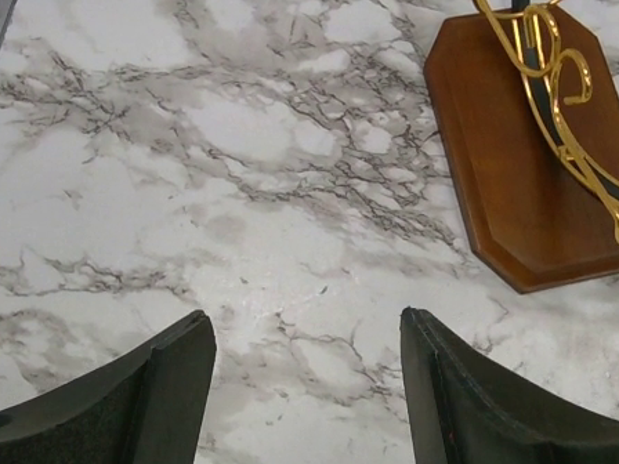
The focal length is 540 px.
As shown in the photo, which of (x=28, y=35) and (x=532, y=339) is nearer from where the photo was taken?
(x=532, y=339)

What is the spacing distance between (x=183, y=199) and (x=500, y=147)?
22.8cm

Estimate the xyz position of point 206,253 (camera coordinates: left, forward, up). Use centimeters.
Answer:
(7.1, 37.9, -1.5)

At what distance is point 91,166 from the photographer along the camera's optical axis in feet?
1.300

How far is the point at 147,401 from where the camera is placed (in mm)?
93

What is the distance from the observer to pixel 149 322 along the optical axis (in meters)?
0.367

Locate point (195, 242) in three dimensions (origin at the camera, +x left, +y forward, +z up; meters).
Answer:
(0.079, 0.381, -0.007)

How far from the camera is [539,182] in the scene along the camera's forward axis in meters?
0.371

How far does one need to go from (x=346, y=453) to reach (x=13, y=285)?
25.2cm

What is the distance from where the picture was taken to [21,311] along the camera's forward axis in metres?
0.370

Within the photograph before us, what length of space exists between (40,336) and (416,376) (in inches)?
12.61

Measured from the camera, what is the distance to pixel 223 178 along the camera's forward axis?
0.393m

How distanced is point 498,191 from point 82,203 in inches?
11.47

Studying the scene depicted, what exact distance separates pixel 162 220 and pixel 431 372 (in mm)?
310

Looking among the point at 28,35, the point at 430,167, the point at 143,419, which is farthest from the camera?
the point at 28,35

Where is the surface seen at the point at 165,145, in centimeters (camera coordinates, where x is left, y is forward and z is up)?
(10.4, 40.0, 6.2)

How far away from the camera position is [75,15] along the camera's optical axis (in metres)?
0.428

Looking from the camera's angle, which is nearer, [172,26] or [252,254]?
[252,254]

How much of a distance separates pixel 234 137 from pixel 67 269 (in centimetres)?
14.9

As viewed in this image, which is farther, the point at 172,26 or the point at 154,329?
the point at 172,26

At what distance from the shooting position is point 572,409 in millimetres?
77

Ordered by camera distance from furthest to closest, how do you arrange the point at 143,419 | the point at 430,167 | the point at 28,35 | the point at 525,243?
the point at 28,35
the point at 430,167
the point at 525,243
the point at 143,419

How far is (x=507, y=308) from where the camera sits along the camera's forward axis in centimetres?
36.7
